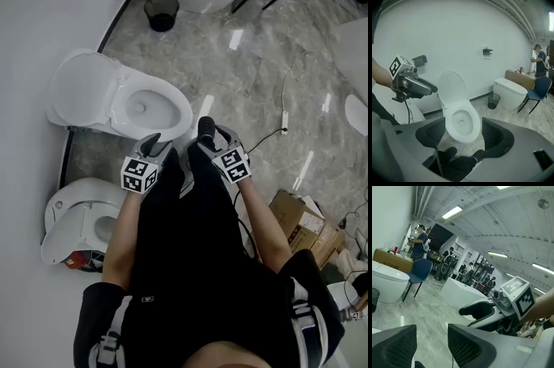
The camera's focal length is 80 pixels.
farther from camera: point x=439, y=323 or point x=478, y=338?
(A) point x=439, y=323
(B) point x=478, y=338

(A) point x=439, y=323

Estimate, in the real 3D scene, the distance from point x=485, y=230 to point x=439, y=323.
(A) 10.94 m
(B) 3.84 m
(C) 2.28 m
(D) 6.49 m

(B) 3.84 m

Which has more distance from the camera: point x=485, y=230 or point x=432, y=272?
(A) point x=432, y=272
(B) point x=485, y=230

(A) point x=432, y=272

Depth estimate for point x=421, y=356, please.
(A) 0.38 m
(B) 0.53 m

(B) 0.53 m

What's nearer the camera in this picture, point x=409, y=342 or point x=442, y=278?
(A) point x=409, y=342
(B) point x=442, y=278

(A) point x=409, y=342

